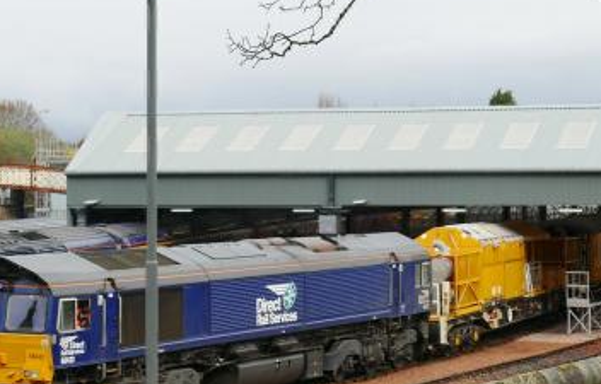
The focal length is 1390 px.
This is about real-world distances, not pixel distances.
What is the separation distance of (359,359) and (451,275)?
4.52 metres

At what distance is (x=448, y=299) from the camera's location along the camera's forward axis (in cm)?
3226

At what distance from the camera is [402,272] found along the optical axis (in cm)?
3035

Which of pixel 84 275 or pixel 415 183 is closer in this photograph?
pixel 84 275

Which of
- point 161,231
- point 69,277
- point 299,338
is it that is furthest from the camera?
point 161,231

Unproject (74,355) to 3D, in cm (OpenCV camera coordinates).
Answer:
(-355, 257, 2187)

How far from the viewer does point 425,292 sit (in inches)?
1233

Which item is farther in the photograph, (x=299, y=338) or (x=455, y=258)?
(x=455, y=258)

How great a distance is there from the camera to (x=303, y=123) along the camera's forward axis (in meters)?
41.2

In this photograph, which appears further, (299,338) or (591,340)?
(591,340)

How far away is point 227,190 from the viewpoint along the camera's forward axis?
38613mm

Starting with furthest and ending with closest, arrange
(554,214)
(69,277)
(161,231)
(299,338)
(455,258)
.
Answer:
(554,214), (161,231), (455,258), (299,338), (69,277)

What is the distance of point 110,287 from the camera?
2263 cm

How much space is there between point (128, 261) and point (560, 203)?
48.5ft

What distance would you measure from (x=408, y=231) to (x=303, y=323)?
2338 cm

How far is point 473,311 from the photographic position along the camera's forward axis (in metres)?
33.8

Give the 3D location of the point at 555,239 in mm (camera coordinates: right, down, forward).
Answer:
(7020, 1300, 39230)

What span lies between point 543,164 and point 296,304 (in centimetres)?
1109

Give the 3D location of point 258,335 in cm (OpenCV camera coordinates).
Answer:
(-78, 263, 2585)

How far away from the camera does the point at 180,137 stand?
41.2 m

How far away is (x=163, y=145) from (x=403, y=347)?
41.5 ft

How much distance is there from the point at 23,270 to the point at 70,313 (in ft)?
3.38

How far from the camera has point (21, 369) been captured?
21.6 meters
